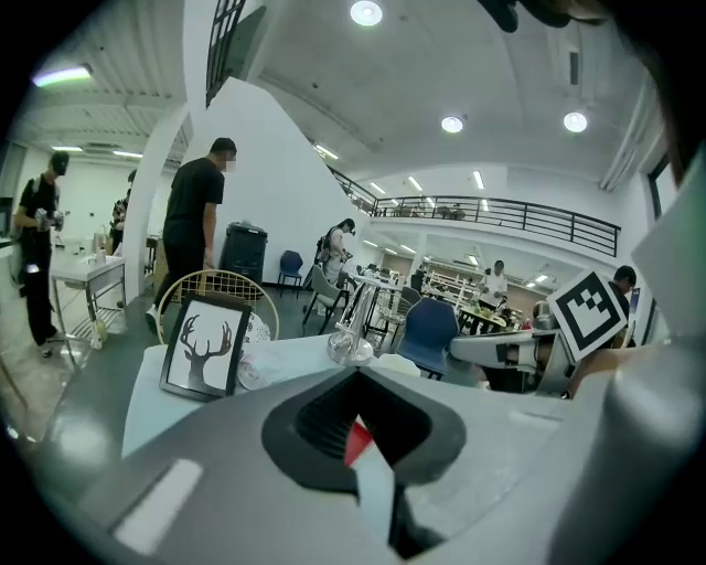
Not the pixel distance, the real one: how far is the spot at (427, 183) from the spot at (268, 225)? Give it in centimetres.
477 cm
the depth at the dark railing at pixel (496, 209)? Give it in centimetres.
341 cm
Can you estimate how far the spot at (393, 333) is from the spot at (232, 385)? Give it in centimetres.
245 cm
